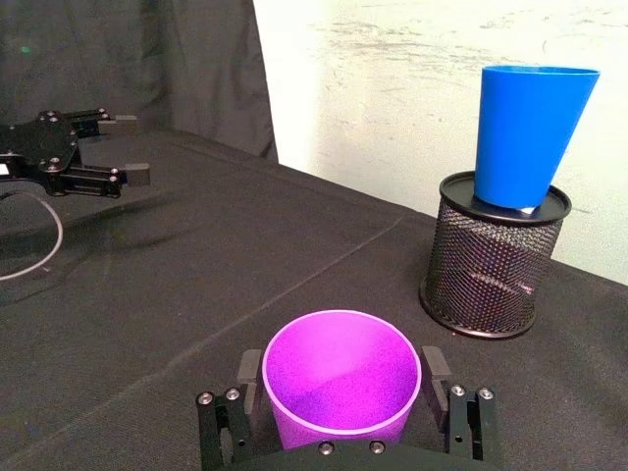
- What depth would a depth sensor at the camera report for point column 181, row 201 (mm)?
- 494 mm.
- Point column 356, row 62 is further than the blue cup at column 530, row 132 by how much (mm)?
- 554 mm.
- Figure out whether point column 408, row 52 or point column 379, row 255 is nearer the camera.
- Point column 379, row 255.
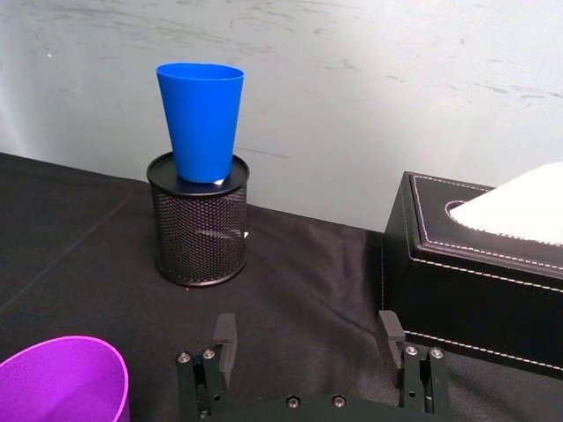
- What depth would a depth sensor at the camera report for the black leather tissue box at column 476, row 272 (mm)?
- 232 mm.
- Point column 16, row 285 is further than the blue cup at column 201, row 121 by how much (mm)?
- 52 mm.
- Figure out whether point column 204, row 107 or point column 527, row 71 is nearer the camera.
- Point column 204, row 107.
